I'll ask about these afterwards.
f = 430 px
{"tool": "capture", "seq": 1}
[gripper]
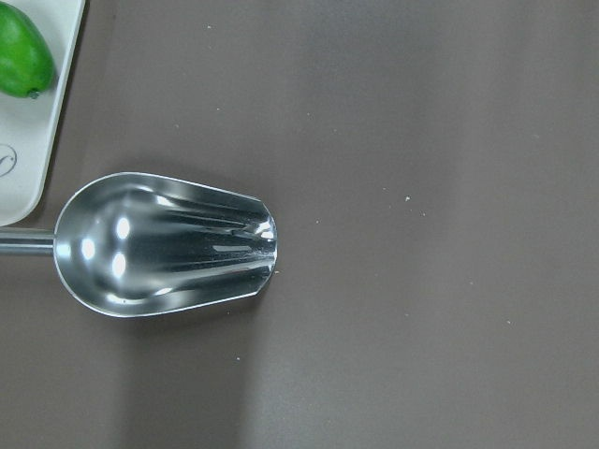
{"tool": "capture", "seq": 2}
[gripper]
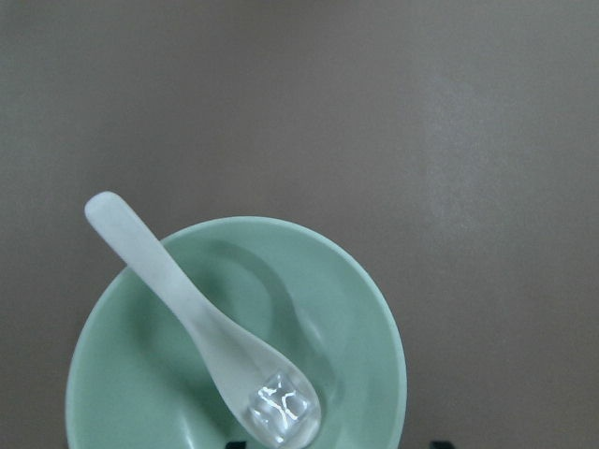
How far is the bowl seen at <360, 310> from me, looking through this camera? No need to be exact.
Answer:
~0.19 m
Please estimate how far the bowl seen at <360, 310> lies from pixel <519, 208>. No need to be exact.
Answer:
~0.13 m
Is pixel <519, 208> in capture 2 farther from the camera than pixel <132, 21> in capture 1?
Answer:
No
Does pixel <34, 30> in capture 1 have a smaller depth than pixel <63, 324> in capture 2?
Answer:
No
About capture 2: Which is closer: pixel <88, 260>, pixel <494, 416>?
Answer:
Pixel <494, 416>
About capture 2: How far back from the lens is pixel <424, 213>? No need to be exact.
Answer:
~0.26 m
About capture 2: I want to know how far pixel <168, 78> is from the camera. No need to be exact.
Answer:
~0.31 m
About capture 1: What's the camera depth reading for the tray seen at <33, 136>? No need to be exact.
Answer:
~0.33 m
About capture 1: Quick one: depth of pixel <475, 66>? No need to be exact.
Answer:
~0.33 m
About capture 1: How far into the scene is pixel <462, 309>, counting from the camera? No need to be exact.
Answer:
~0.33 m
